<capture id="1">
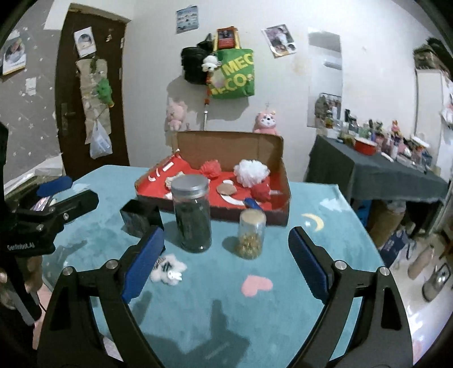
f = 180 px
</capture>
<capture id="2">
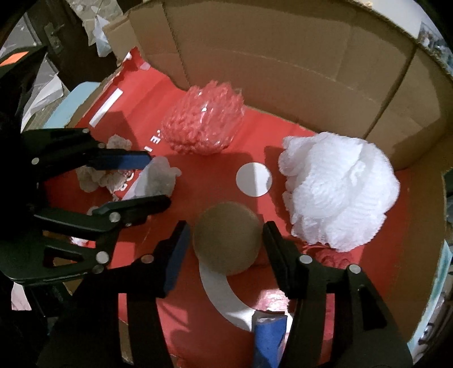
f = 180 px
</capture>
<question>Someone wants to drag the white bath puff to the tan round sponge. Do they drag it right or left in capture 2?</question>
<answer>left</answer>
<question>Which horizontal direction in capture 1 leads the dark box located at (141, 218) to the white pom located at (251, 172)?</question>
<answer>right</answer>
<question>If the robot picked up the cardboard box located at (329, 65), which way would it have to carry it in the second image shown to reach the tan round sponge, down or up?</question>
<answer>down</answer>
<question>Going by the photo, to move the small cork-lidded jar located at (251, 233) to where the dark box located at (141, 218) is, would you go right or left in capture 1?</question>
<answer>left</answer>
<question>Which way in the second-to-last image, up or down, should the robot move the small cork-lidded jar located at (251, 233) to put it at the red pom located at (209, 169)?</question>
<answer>up</answer>
